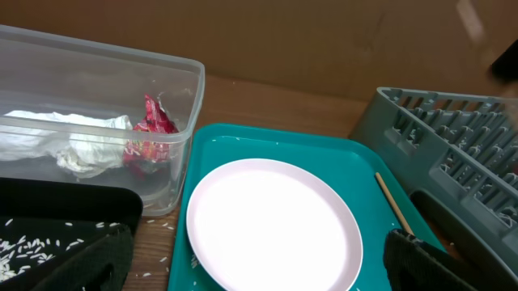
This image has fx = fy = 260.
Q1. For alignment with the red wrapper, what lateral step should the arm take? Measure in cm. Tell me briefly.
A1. 9.8 cm to the left, roughly.

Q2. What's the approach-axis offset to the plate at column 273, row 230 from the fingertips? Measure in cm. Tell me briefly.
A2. 14.4 cm ahead.

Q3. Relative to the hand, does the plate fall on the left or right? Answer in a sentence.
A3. For the plate, it's right.

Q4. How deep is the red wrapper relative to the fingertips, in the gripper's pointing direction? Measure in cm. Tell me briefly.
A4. About 13.1 cm.

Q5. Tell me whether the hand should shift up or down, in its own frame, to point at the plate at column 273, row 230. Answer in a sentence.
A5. It's down.

